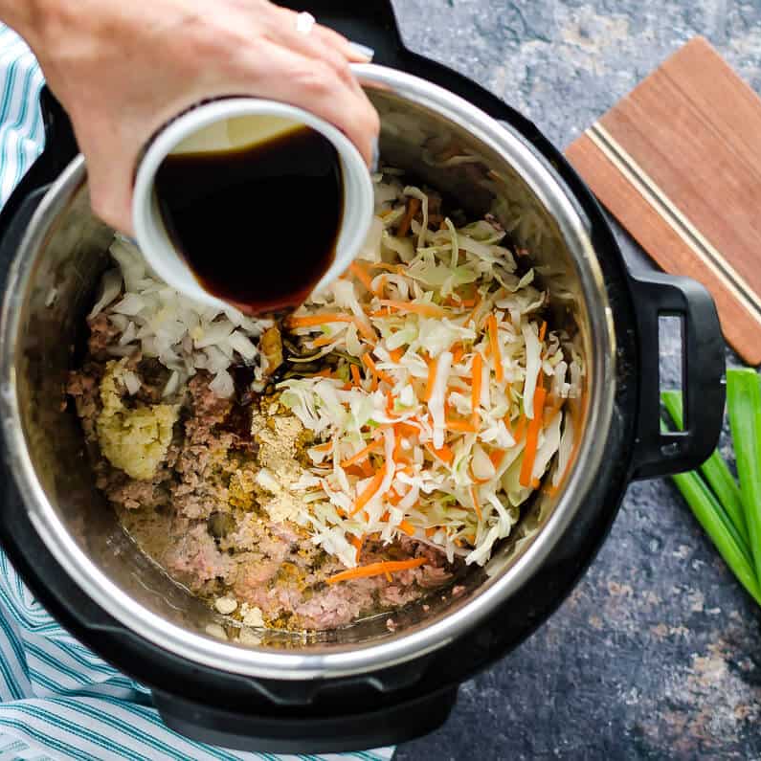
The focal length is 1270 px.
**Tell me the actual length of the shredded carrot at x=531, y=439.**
Around 0.042 m, longest side.

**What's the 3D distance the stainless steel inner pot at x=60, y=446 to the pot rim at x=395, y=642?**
About 0.159 m apart.

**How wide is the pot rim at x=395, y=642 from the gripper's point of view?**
My estimate is 0.227 m.

